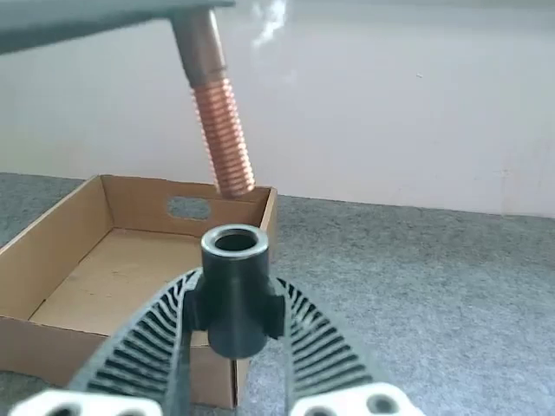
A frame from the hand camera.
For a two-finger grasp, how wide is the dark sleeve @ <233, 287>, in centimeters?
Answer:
approximately 2.4 cm
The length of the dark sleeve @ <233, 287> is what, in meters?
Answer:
approximately 0.041 m
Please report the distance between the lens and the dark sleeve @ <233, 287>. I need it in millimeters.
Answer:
approximately 109 mm
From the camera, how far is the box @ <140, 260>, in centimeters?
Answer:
approximately 37.3 cm
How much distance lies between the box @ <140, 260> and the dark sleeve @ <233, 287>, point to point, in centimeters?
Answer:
approximately 29.2 cm
